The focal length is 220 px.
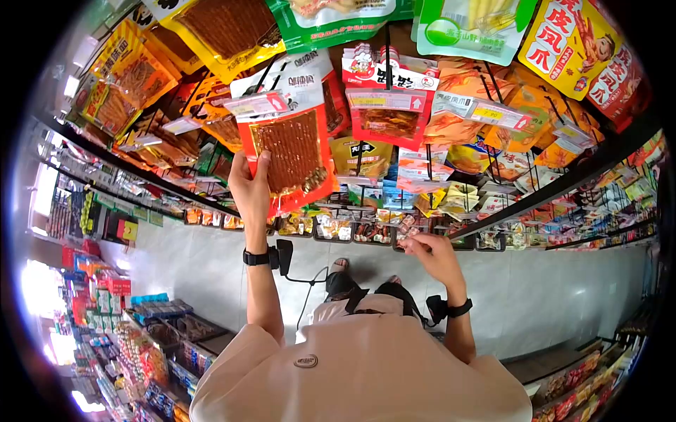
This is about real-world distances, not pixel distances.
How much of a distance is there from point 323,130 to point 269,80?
0.155m

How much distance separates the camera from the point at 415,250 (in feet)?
1.463

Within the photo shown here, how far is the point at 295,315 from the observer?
1552mm

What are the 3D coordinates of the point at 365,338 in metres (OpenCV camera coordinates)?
(0.033, 0.212, 0.313)

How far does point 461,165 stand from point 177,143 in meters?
1.036

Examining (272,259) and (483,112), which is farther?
(272,259)

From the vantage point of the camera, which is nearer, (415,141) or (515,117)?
(515,117)

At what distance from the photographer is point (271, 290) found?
0.401 m

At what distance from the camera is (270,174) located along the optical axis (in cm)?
39.6

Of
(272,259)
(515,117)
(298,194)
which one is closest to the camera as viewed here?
(515,117)

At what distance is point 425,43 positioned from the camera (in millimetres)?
194

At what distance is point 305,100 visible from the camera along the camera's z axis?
1.213ft

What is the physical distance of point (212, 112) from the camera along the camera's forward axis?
0.396 meters

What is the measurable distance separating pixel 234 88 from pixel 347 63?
0.199 meters

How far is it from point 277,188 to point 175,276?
2.362 m

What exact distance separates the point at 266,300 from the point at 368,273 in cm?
136.1

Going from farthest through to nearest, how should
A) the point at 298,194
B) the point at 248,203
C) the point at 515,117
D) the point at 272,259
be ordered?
the point at 298,194 > the point at 272,259 > the point at 248,203 > the point at 515,117

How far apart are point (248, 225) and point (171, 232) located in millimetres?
2258

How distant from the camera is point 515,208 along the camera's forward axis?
444mm

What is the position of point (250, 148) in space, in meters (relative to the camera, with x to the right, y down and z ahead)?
(-0.173, -0.114, 0.355)

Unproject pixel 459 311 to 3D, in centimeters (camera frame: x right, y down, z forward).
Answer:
(24.6, 21.7, 38.2)

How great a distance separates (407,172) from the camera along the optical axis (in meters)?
0.626

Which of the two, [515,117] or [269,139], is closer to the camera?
[515,117]
